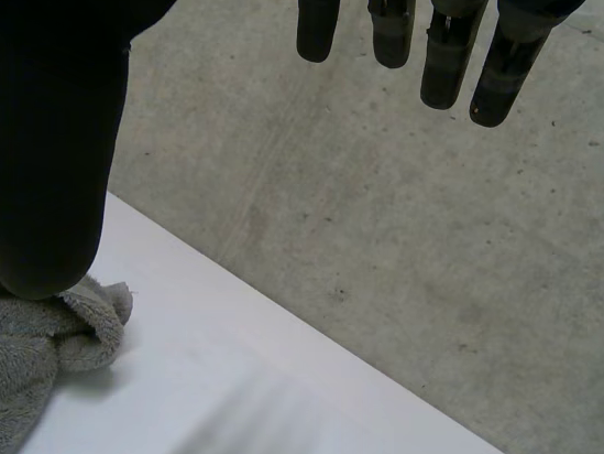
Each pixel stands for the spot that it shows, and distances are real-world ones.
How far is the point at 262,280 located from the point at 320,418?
276 millimetres

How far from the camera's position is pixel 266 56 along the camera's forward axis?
0.70 m

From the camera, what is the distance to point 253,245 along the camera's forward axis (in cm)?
74.0

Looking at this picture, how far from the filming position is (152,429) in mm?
415

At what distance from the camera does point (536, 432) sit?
0.64 metres

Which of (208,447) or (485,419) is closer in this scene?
(208,447)

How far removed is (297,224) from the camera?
0.71 meters

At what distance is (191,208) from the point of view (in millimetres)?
766

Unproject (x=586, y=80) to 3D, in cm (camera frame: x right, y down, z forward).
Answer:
(38.0, -19.5, 57.6)

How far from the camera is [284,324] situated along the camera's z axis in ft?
2.26

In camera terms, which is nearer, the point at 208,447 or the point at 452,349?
the point at 208,447

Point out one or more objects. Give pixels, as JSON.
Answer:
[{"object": "towel", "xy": [20, 380]}]

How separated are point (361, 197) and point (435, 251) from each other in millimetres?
139

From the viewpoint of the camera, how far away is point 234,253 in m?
0.75

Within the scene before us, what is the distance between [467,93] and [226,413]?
20.81 inches

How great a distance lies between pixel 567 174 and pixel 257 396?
0.51 meters

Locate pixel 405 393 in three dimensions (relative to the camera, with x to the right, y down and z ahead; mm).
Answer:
(160, 258, 664)
